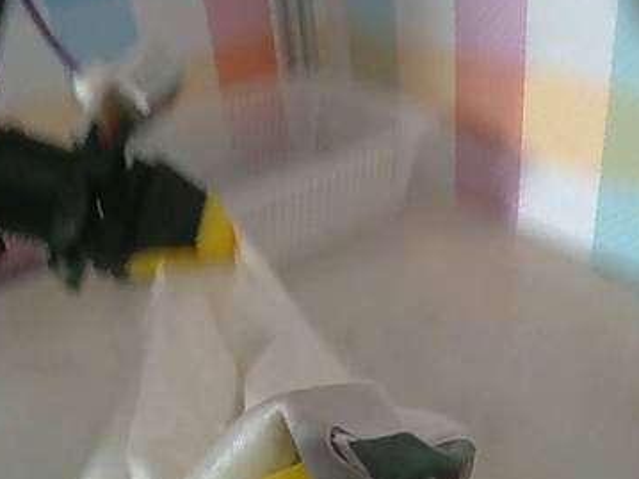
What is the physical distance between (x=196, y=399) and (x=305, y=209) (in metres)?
0.34

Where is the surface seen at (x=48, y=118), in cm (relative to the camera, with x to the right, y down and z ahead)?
(-28.6, -12.8, 74.4)

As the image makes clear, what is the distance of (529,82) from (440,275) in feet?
0.64

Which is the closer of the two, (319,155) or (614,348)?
(614,348)

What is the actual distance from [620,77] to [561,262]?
17.4 cm

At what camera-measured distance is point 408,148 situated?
69.2 centimetres

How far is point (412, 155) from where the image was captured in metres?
0.70

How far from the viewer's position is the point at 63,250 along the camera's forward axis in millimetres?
365

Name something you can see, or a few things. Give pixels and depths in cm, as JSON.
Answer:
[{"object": "dark tag", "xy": [392, 469], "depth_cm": 7.5}, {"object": "cloth", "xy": [196, 344], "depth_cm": 35.8}]

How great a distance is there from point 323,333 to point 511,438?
184 mm

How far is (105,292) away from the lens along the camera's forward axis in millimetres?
688

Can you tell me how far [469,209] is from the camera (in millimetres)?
746

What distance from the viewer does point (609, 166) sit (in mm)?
598

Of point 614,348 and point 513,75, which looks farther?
point 513,75

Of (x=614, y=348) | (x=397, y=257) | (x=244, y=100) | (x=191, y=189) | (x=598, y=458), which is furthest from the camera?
(x=244, y=100)

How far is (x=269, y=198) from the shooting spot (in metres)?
0.61

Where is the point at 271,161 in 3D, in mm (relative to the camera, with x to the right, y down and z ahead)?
(-60, -98, 882)

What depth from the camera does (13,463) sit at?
50.3 centimetres
